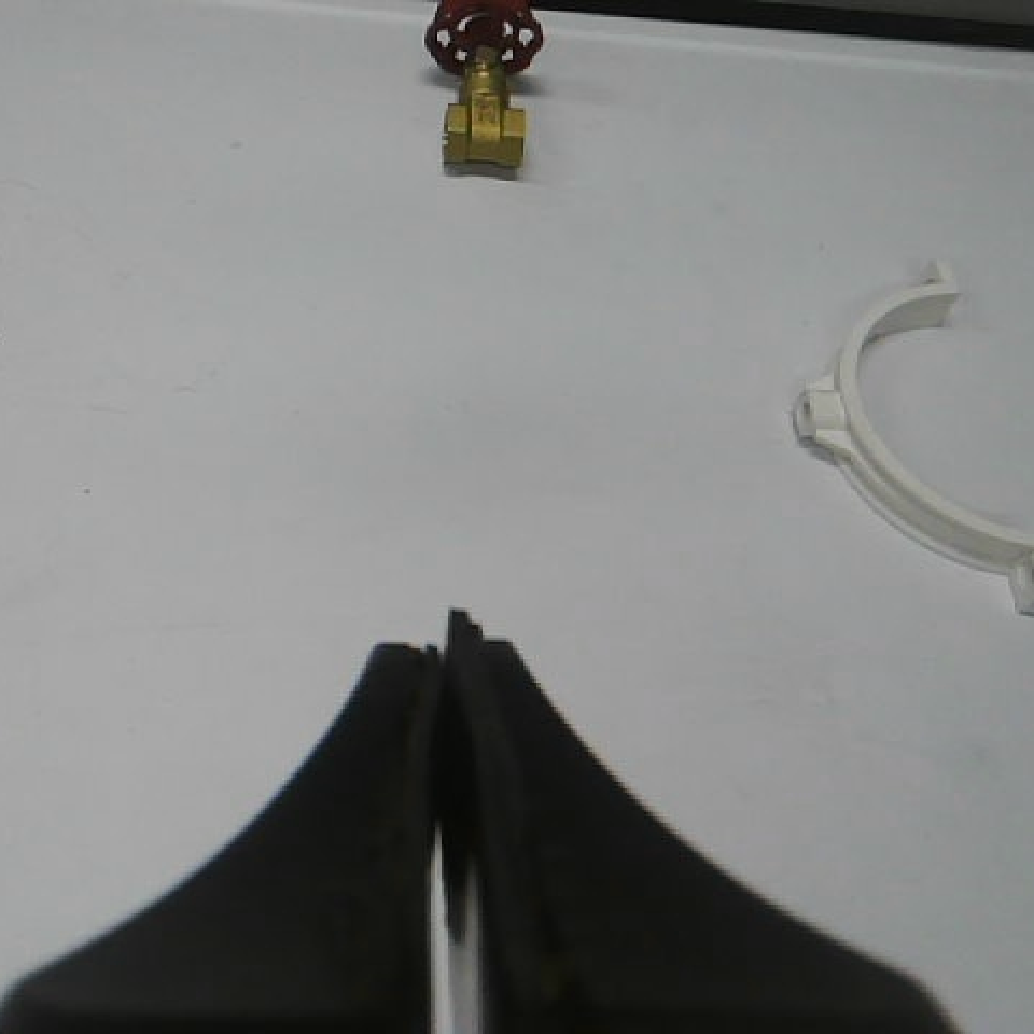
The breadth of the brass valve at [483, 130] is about 3.1 centimetres.
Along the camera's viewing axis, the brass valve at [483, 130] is 44.9 centimetres out.
